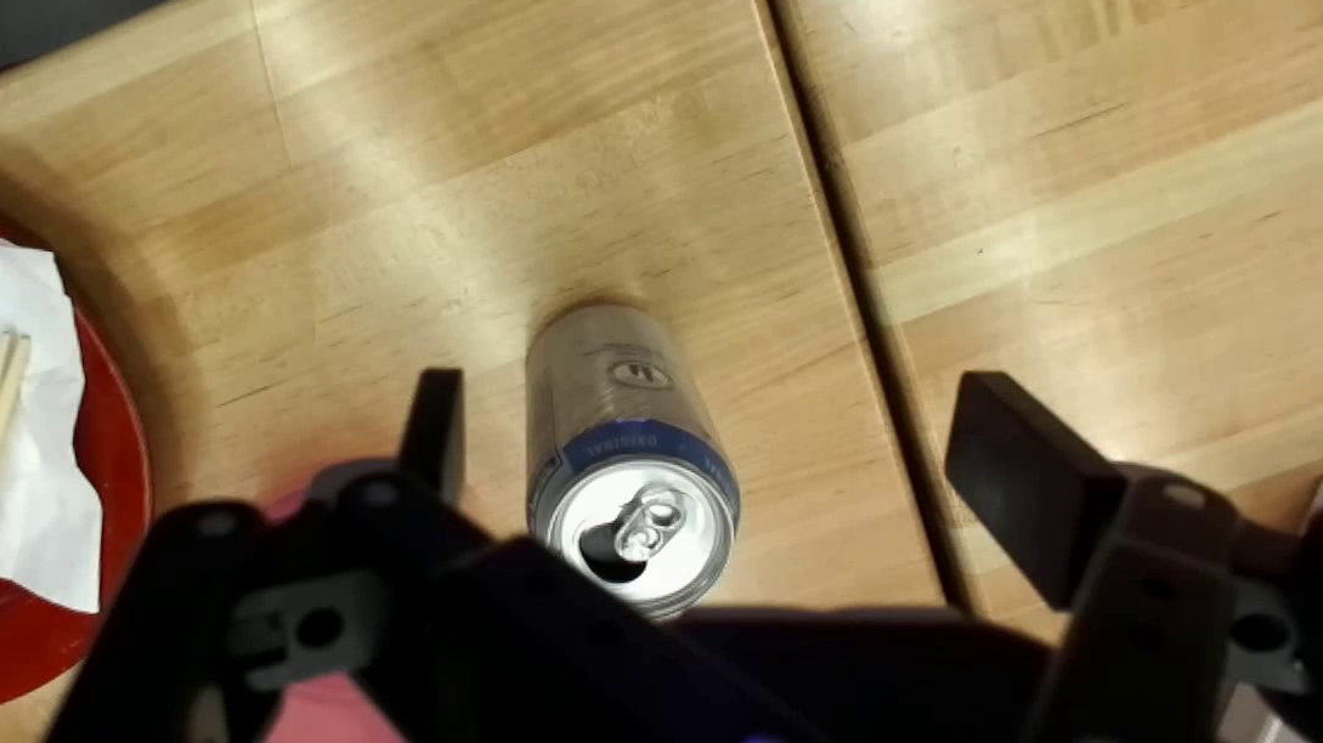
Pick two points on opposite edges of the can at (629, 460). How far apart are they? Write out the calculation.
True size ≈ 6.1 cm
Edge pixels: (527, 460), (727, 460)
Size in the image = 727 - 527 = 200 px
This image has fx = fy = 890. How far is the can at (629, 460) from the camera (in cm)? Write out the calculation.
Depth = focal length · true size / size in the image = 890 · 6.1 / 200 = 27.1 cm
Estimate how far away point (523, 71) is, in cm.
33.3
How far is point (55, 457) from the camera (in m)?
0.358
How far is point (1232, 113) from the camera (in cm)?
34.0
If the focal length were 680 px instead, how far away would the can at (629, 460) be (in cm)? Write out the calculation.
Depth = focal length · true size / size in the image = 680 · 6.1 / 200 = 20.7 cm
